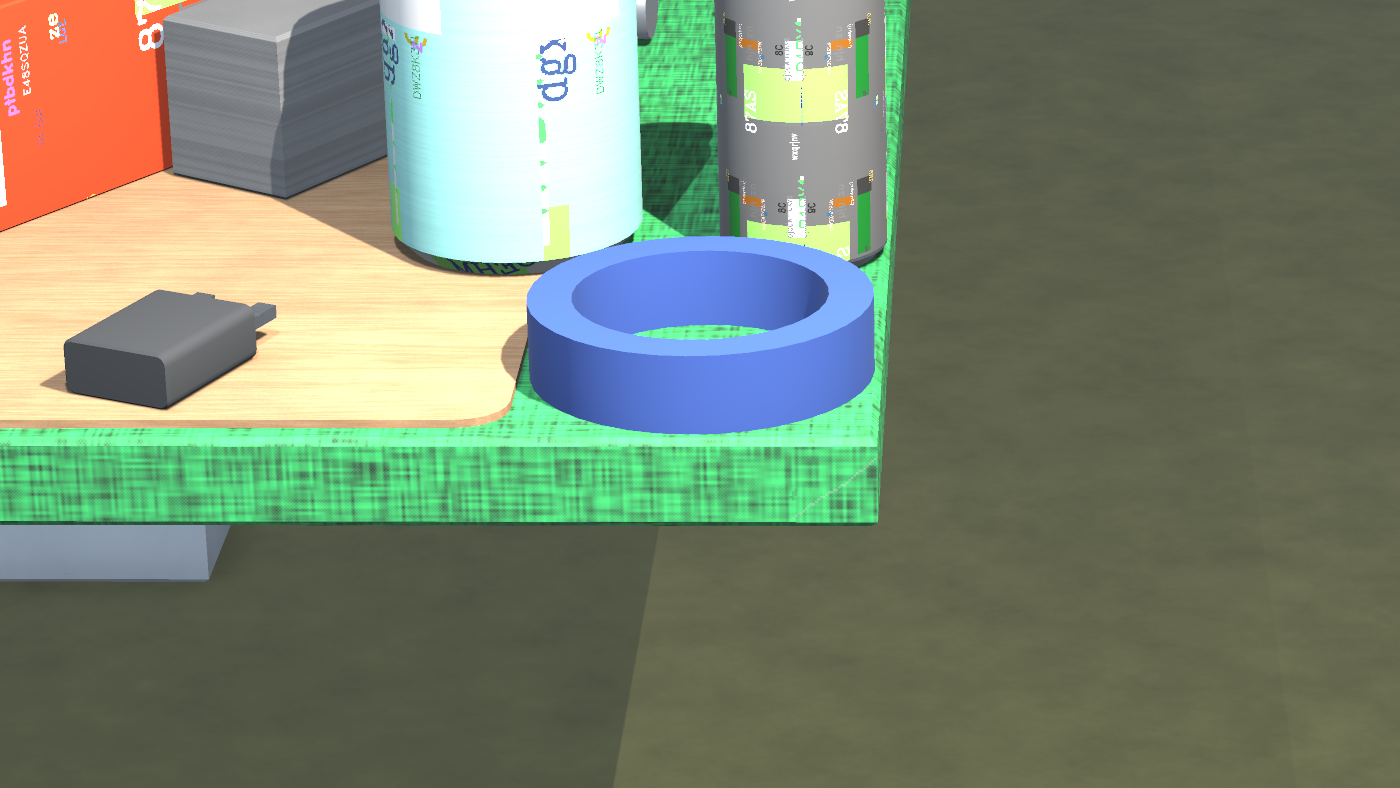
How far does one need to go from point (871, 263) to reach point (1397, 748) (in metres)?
1.832

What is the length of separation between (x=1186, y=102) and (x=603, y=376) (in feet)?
10.912

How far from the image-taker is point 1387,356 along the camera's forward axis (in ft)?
12.762

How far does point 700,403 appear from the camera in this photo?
50.71 inches

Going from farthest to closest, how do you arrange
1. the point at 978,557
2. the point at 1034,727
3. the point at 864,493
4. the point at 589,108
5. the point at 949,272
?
the point at 949,272
the point at 978,557
the point at 1034,727
the point at 589,108
the point at 864,493

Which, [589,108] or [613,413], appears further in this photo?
[589,108]

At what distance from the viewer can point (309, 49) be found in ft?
4.853

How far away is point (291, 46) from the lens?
1.471 m

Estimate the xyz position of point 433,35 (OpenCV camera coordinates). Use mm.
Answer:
(-82, -110, 1385)

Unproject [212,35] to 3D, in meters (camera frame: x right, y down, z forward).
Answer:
(-0.160, -0.118, 1.481)

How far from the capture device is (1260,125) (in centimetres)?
449.1

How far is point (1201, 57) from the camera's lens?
4707 millimetres

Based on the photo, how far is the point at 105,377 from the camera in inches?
51.89

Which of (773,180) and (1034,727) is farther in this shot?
(1034,727)

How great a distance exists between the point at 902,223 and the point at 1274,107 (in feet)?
1.663

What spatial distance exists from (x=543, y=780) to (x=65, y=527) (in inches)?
20.74

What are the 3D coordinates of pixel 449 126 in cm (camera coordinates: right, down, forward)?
(-7.7, -8.3, 139.4)

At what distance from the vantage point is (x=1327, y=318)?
13.057 feet

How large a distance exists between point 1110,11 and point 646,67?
3294mm

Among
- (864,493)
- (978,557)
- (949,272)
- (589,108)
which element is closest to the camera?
(864,493)

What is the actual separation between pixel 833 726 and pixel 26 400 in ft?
6.390

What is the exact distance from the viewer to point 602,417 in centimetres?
129.9

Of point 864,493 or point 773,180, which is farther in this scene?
point 773,180
